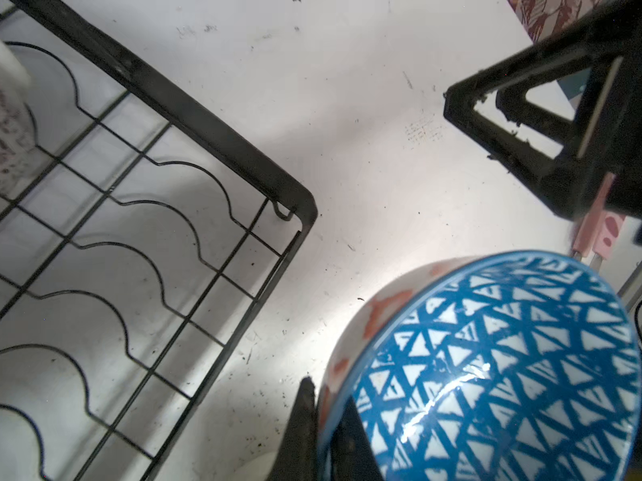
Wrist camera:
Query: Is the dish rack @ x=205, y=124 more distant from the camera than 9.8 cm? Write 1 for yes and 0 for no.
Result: 1
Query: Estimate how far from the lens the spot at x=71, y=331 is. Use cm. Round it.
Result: The depth is 18 cm.
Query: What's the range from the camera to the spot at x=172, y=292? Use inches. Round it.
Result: Estimated at 8 in.
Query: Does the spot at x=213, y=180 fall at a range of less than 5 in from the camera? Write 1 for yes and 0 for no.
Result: 0
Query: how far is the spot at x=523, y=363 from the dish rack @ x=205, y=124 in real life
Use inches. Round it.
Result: My estimate is 8 in.
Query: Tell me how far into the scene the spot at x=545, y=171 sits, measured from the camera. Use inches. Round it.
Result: It's about 4 in away.
